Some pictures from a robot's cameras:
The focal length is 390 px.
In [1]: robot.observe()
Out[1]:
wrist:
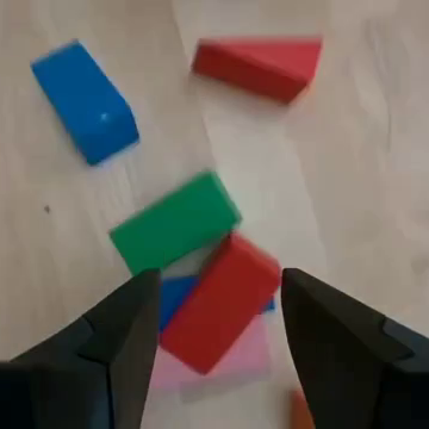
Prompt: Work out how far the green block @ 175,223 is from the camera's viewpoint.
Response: About 18.8 cm from the camera.

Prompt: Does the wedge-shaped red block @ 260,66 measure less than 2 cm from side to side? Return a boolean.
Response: False

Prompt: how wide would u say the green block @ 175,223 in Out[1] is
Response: Somewhere near 3.0 cm.

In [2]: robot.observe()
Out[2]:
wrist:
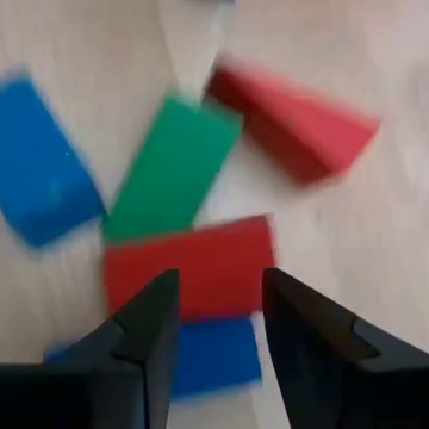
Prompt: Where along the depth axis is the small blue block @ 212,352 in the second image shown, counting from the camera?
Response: I'd say 12.7 cm.

